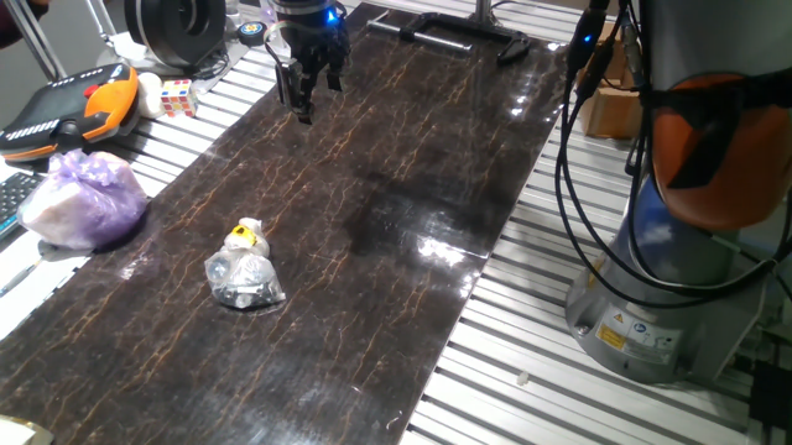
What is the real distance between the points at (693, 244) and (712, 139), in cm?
10.5
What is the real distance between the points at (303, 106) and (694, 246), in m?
0.509
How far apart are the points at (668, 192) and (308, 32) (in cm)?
45.6
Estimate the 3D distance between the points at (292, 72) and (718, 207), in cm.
50.0
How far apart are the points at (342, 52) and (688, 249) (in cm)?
53.4
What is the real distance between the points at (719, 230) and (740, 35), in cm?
16.3
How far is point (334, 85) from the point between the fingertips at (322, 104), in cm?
4.2
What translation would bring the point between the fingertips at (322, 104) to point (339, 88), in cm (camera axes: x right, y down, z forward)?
2.3, -2.8, 2.1
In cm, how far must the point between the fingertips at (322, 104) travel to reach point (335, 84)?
4.3
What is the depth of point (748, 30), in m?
0.430
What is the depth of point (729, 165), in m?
0.465
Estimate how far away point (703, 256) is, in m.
0.529
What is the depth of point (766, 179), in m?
0.462
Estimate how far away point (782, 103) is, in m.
0.442
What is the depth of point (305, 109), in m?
0.785
